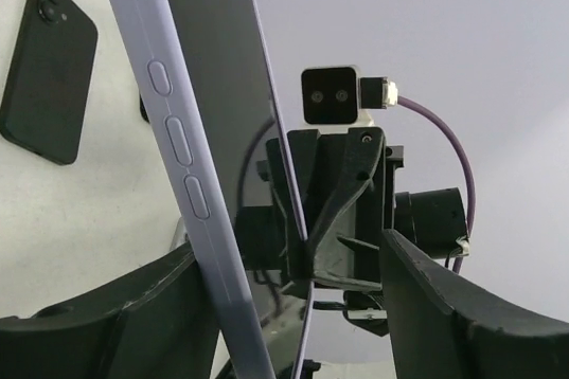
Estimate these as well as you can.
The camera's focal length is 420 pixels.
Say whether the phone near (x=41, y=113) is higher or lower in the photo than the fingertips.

higher

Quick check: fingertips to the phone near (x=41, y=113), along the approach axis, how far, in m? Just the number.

0.17

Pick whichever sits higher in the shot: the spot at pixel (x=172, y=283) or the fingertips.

the fingertips

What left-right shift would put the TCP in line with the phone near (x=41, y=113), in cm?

21 left

